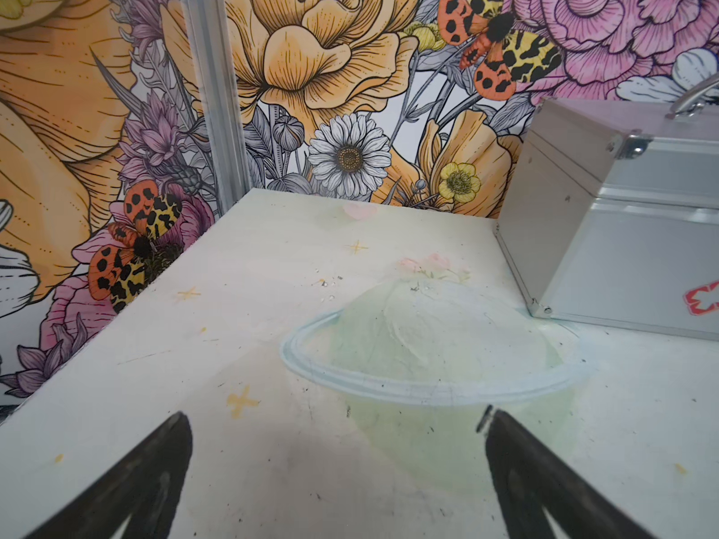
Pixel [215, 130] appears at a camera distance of 17.0 inches.
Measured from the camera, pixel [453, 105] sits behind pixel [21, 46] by 7.9 inches.
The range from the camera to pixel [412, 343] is 10.8 inches.
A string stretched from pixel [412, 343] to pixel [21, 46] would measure 14.7 inches.
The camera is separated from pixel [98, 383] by 8.7 inches.
